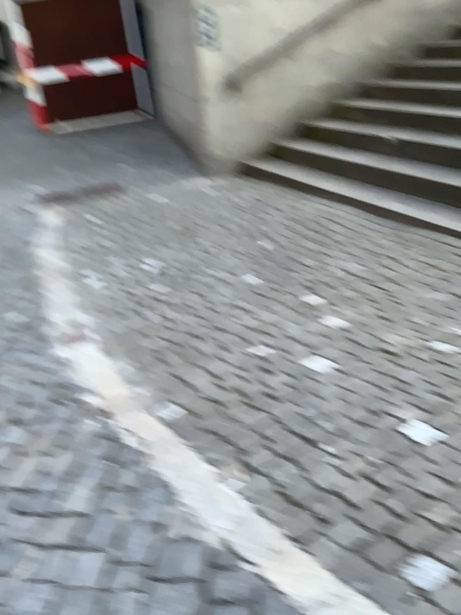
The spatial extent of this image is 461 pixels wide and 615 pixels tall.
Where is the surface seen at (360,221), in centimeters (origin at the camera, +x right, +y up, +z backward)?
(89, 59, -486)

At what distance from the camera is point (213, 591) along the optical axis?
1.86 m

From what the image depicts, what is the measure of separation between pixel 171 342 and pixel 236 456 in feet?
3.70

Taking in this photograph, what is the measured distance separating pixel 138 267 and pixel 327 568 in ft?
9.39

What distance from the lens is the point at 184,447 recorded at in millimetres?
2542

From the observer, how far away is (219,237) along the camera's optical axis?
4.68 meters

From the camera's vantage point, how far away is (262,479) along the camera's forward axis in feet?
7.56

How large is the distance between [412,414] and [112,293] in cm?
218

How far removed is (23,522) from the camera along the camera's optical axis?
2.22 metres

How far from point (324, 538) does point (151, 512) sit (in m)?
0.57

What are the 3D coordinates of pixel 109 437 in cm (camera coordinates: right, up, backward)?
(-47, -50, -269)

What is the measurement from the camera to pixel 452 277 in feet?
12.7

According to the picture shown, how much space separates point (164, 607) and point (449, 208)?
389 centimetres

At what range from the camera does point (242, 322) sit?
355 cm

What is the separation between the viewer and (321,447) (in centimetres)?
239

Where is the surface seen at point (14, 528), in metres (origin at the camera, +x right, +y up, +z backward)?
(-0.69, -0.71, -2.19)

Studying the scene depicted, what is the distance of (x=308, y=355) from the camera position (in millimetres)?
3077
